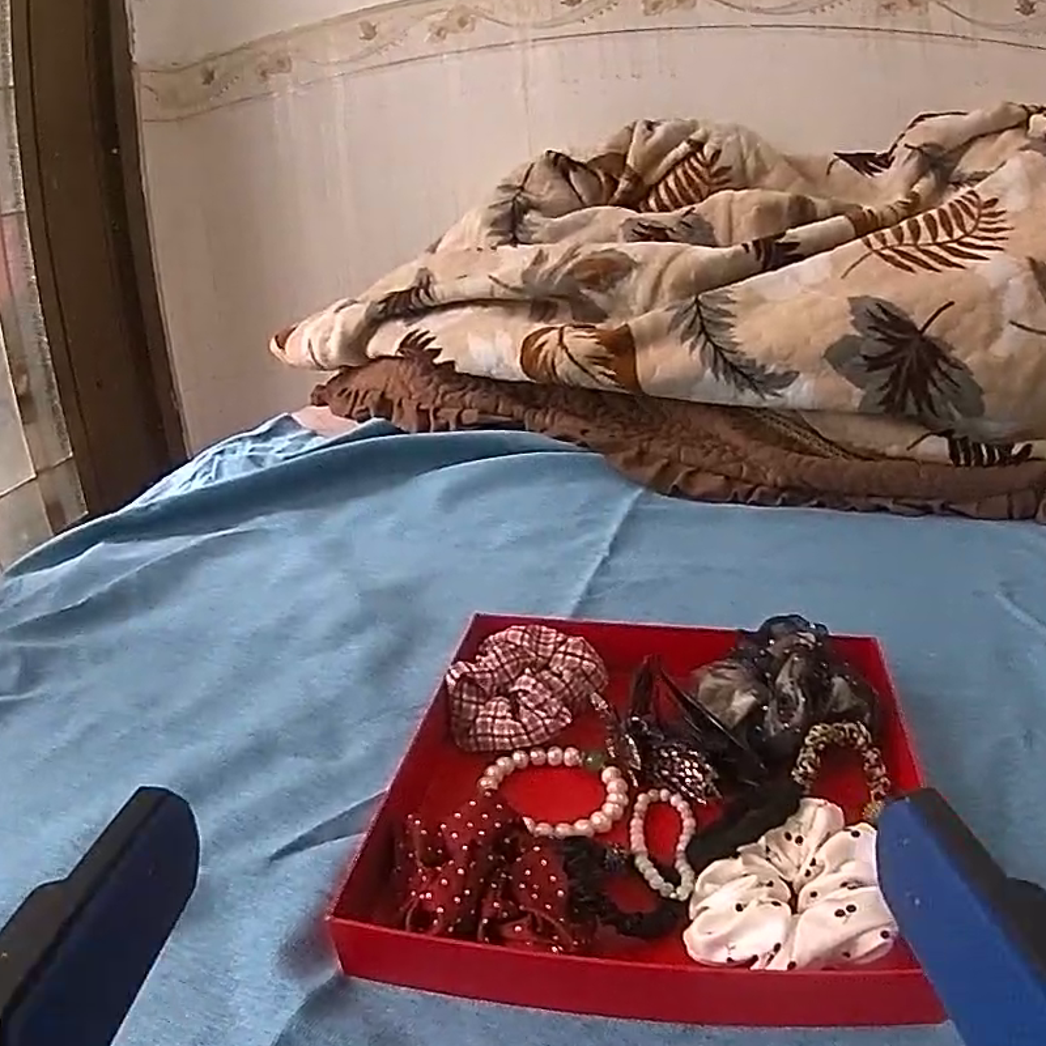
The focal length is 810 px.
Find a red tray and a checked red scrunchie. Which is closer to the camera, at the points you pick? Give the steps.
Red tray: at (623, 982), depth ≈ 25.2 cm
Checked red scrunchie: at (528, 688), depth ≈ 40.2 cm
Comparison: 25.2 < 40.2
Closer to the camera: red tray
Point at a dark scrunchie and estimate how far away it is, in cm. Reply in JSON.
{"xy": [776, 688], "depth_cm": 38.3}
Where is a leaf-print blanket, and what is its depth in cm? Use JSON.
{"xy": [811, 311], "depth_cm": 65.0}
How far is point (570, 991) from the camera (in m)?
0.260
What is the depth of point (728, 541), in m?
0.637
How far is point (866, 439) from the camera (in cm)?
67.0
